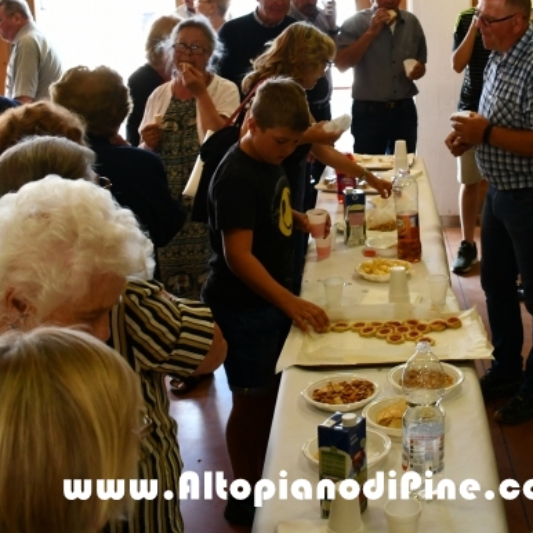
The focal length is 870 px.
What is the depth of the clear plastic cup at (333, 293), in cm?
254.9
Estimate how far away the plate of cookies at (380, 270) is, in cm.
293.2
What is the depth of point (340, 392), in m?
2.100
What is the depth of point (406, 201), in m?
3.061
